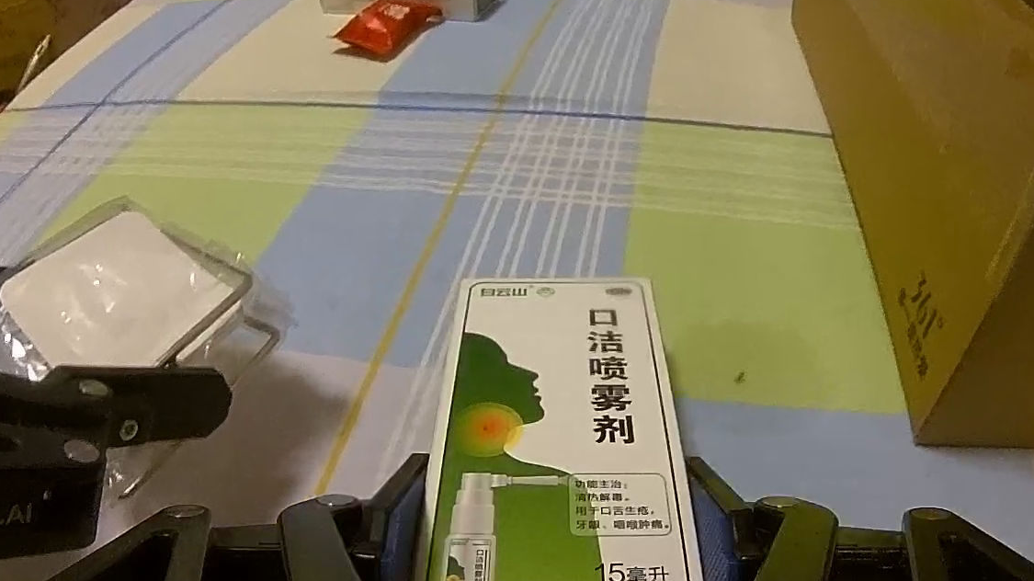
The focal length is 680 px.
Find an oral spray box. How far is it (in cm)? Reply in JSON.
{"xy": [562, 452], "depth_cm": 12.3}
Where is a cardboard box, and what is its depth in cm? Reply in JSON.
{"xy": [1017, 186], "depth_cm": 12.6}
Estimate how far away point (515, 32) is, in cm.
39.6
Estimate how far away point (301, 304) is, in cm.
23.9
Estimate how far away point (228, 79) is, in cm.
37.9
